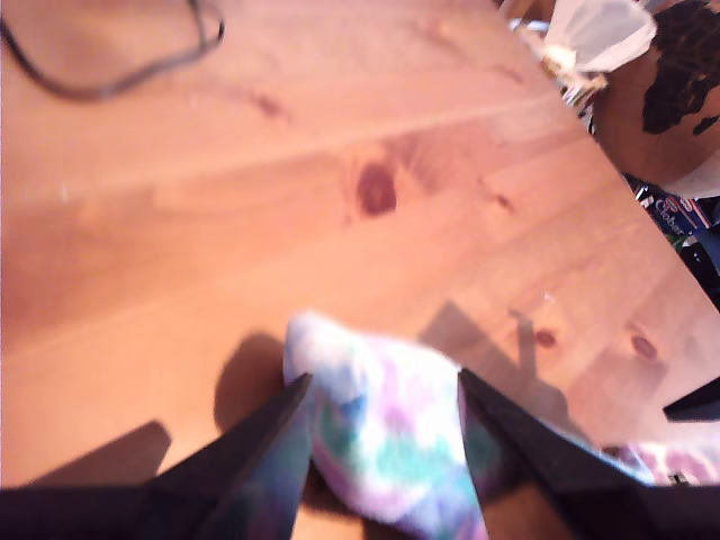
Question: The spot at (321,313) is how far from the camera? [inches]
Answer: ~9.0 inches

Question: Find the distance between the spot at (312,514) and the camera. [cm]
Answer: ~18.6 centimeters

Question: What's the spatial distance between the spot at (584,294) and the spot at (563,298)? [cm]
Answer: ~2.8 centimeters

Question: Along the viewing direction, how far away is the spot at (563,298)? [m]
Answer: ~0.340 meters

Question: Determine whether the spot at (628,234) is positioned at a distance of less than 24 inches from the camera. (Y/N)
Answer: Y

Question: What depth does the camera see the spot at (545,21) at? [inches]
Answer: ~24.0 inches

